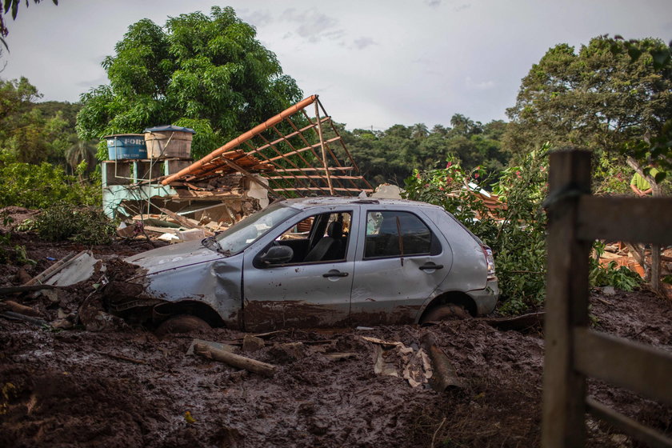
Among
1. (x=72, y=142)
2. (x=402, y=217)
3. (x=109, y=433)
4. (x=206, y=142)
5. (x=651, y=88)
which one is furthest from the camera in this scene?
(x=72, y=142)

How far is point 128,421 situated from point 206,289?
6.45 feet

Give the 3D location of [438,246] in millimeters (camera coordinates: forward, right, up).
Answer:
(6062, 1156, -256)

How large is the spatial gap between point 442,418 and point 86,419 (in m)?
2.34

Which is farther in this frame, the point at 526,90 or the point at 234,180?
the point at 526,90

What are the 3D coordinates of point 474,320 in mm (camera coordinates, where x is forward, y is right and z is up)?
(6020, 1550, -1077)

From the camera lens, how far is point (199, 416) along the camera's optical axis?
378 centimetres

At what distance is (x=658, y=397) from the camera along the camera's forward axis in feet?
4.89

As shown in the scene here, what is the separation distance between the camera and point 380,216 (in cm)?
600

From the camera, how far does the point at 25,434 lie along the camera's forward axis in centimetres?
305

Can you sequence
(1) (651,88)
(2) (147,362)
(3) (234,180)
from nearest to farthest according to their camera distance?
(2) (147,362) → (3) (234,180) → (1) (651,88)

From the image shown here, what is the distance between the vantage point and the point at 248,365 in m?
4.62

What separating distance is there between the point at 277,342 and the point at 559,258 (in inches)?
149

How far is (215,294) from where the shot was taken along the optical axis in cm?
533

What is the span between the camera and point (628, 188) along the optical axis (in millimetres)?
11680

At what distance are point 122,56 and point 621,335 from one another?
1112 inches

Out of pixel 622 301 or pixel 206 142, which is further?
pixel 206 142

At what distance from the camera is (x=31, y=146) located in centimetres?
4053

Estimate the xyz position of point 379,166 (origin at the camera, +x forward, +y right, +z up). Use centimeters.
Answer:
(5447, 441, 586)

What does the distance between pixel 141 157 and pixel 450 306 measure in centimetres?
1410

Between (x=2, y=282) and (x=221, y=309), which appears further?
(x=2, y=282)

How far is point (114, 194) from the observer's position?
17656mm

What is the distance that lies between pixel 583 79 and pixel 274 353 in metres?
33.6
